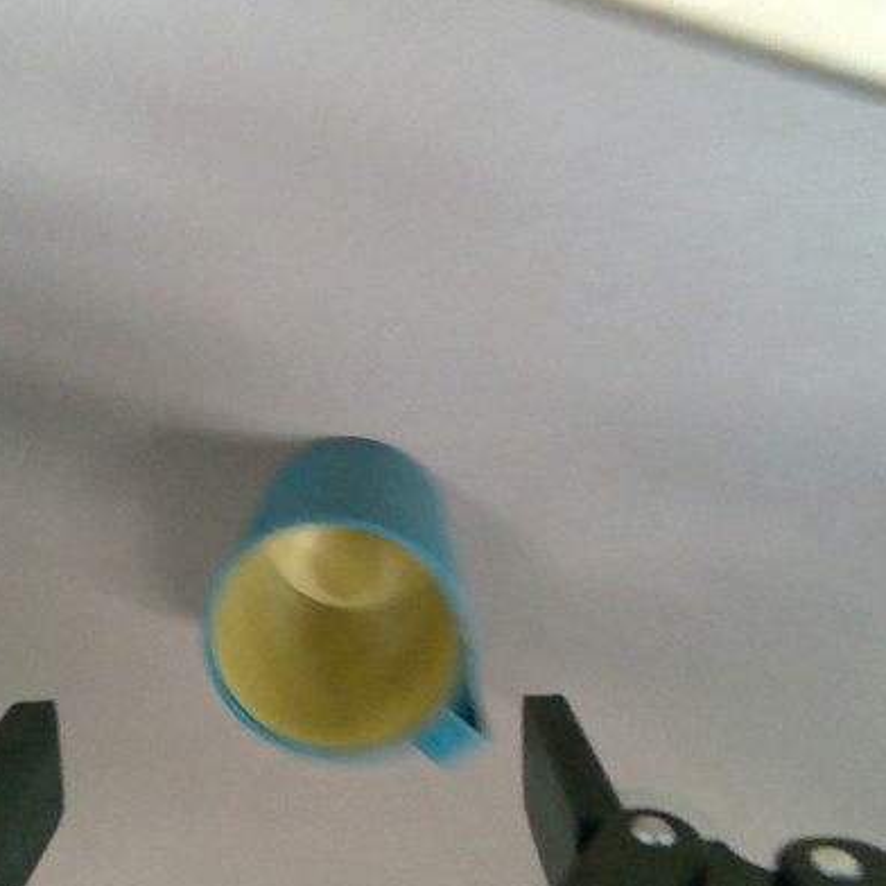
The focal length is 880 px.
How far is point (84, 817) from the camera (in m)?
0.399
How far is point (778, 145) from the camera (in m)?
0.313
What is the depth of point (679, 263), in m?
0.326
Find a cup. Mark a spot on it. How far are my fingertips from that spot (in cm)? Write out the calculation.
Where the fingertips would meet: at (296, 717), depth ~ 16.4 cm
Cup: at (335, 627), depth ~ 35.0 cm
Forward = object depth - fingertip depth = 35.0 - 16.4 = 18.6 cm
Right of the fingertips ~ 0.4 cm
Down from the fingertips ~ 3.1 cm
Straight-line distance = sqrt(forward**2 + right**2 + down**2) = sqrt(18.6**2 + 0.4**2 + 3.1**2) = 18.9 cm
